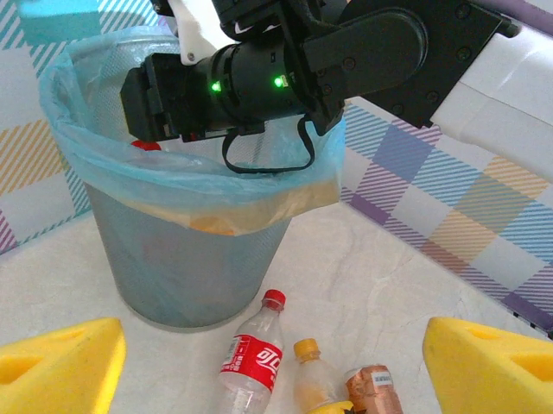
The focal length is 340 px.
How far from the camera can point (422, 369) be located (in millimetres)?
462

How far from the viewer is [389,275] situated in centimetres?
58.2

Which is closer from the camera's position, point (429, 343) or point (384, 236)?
point (429, 343)

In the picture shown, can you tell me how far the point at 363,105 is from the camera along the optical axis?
0.644 m

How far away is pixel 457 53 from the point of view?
0.152 meters

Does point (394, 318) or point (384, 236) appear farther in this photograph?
point (384, 236)

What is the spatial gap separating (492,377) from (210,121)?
0.235 meters

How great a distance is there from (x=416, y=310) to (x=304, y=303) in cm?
18.6

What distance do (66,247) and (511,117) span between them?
0.537 metres

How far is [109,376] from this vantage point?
0.278 ft

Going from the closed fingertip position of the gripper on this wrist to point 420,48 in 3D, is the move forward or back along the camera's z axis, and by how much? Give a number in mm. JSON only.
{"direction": "forward", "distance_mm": 54}

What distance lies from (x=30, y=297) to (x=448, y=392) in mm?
498

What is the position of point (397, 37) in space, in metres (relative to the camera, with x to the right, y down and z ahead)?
(0.056, -0.076, 0.149)

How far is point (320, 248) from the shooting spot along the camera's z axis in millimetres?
591

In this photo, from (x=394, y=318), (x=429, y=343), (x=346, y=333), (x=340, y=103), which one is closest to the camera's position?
(x=429, y=343)

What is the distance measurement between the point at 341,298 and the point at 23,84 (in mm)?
505

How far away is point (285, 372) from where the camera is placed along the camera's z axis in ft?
1.409

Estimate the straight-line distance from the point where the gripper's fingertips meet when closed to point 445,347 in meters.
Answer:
0.043

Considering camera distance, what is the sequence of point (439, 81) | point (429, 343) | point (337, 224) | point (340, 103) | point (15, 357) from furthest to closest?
1. point (337, 224)
2. point (340, 103)
3. point (439, 81)
4. point (429, 343)
5. point (15, 357)

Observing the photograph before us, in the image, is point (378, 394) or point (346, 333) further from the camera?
point (346, 333)

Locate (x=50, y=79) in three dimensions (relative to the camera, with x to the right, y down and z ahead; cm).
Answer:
(-18.0, -10.5, 27.3)

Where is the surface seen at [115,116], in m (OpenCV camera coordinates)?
(-0.181, -0.107, 0.391)

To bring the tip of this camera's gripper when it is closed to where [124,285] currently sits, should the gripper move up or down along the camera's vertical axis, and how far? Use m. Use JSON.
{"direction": "down", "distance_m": 0.056}

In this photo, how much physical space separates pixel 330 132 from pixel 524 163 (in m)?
0.149

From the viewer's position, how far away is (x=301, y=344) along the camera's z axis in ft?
1.371

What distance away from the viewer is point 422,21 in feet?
0.494

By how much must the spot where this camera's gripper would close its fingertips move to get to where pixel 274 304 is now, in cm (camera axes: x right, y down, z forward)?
(0.3, 9.3, 35.9)
